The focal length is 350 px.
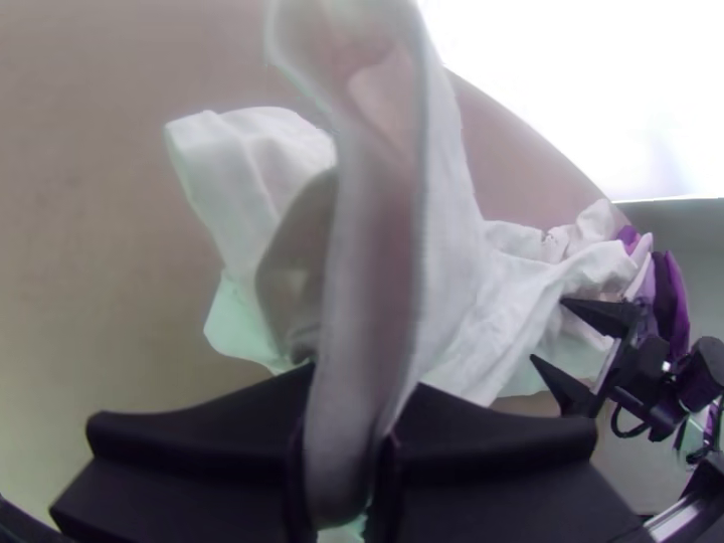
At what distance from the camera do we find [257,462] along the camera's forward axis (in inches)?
1.51

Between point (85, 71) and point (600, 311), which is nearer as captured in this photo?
point (85, 71)

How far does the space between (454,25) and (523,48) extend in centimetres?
12.2

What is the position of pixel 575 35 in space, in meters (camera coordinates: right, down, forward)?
(0.312, -0.335, 0.337)

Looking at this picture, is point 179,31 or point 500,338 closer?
point 179,31

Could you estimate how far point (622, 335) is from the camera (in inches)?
11.85

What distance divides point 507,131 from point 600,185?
0.406 metres

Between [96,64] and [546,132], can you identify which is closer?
[96,64]

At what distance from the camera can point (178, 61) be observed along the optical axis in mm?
179

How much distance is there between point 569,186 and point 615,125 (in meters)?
0.276

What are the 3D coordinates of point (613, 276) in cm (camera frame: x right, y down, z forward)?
(29.4, 0.4, 32.6)

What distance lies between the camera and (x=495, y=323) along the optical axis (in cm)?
29.5

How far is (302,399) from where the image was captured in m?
0.068

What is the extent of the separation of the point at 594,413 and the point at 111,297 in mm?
422

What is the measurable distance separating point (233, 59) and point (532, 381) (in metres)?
0.444

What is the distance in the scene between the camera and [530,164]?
1.283 feet

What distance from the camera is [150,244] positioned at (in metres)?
0.178

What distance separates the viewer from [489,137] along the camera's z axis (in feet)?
1.127

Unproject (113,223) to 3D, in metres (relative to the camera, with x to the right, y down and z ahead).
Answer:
(-0.146, -0.029, 0.165)

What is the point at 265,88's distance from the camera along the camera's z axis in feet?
0.702

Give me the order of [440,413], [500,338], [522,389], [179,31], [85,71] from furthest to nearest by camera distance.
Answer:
[522,389]
[500,338]
[179,31]
[85,71]
[440,413]

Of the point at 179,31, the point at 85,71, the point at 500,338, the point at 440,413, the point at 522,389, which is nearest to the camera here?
the point at 440,413

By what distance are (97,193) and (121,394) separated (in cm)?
12.4
